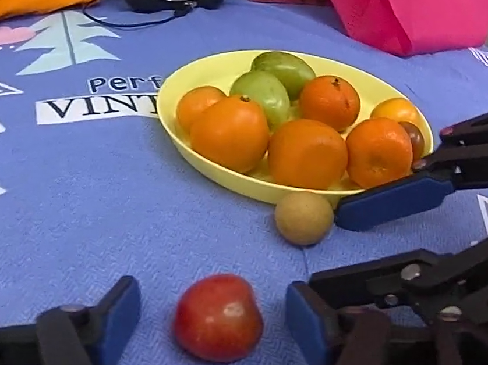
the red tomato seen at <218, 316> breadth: 3 cm
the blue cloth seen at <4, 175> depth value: 22 cm
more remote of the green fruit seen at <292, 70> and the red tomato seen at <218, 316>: the green fruit
